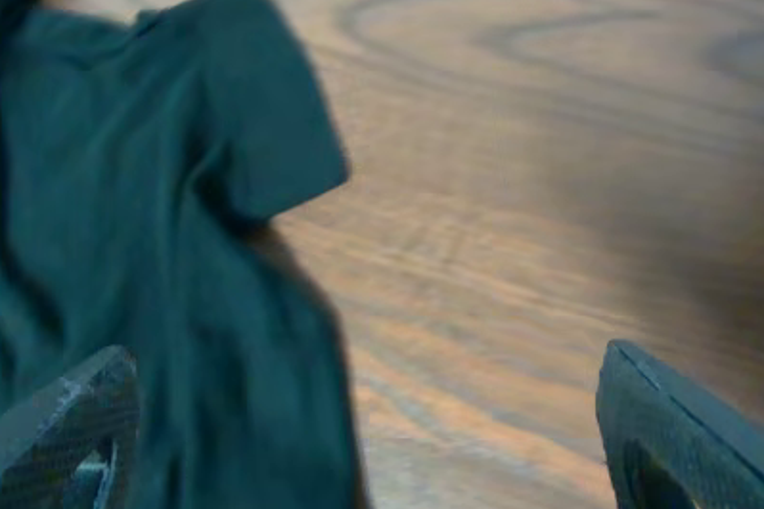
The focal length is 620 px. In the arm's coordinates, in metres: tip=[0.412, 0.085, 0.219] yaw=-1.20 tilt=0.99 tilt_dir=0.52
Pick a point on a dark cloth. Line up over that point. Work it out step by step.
Dark cloth: pixel (0, 230)
Spot straight below the gripper: (473, 495)
Gap right in the image ≈ -0.303 m
Gap up in the image ≈ 0.160 m
Image right, in the arm's axes = (cos(yaw), sin(yaw)) = (cos(-1.20), sin(-1.20)) = (0.362, -0.932)
Image up, in the arm's axes = (-sin(yaw), cos(yaw)) = (0.932, 0.362)
Move = gap right · image right + gap up · image up = -0.303 · (0.362, -0.932) + 0.160 · (0.932, 0.362) = (0.039, 0.340) m
Target = tip + move = (0.412, 0.085) + (0.039, 0.340) = (0.451, 0.425) m
Distance to move = √(0.039² + 0.340²) = 0.342 m
Already lined up (within 0.02 m)? 0.342 ≥ 0.02, so no
